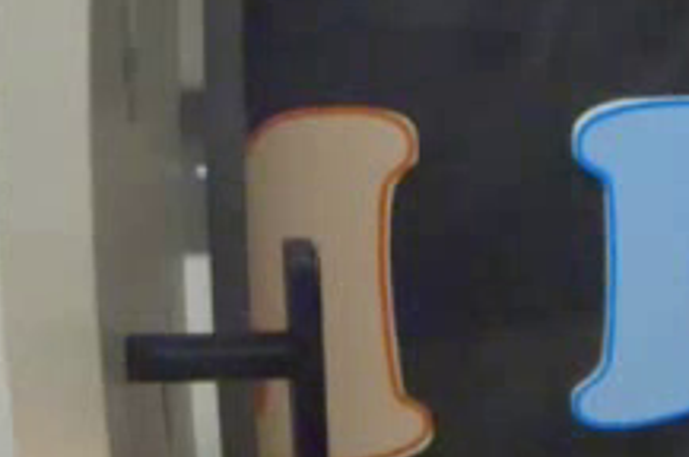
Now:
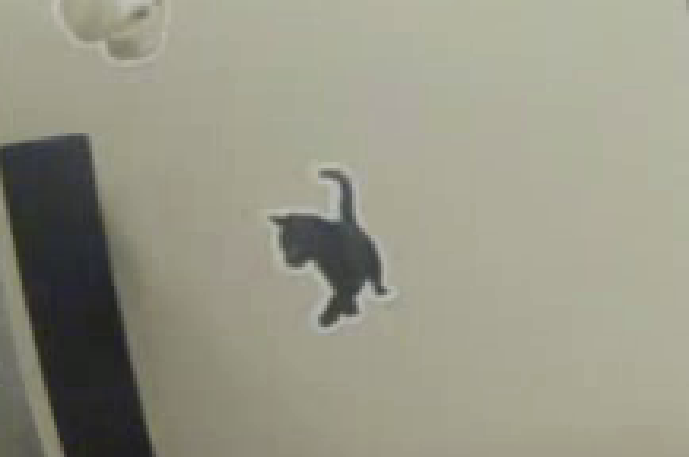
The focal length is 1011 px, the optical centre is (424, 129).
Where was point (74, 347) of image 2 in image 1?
moved
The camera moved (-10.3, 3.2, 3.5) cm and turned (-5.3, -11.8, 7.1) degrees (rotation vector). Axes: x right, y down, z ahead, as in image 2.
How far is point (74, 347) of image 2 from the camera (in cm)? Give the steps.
Same point in image 1: it moved, so can't triangulate
Depth by eye ≈ 34.0 cm
